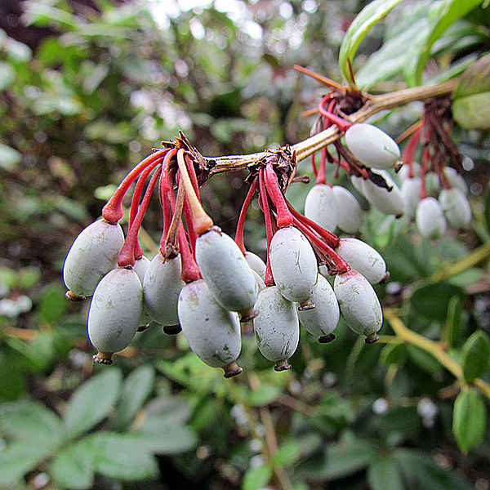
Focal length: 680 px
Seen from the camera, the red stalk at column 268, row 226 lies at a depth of 8 cm.
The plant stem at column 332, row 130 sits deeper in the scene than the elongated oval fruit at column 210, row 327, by 2 cm.
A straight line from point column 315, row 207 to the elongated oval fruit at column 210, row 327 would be 3 cm long.
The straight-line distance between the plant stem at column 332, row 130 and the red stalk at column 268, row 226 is 2 cm.
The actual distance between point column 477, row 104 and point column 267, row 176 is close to 4 cm.
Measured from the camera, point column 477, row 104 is 10 cm away.
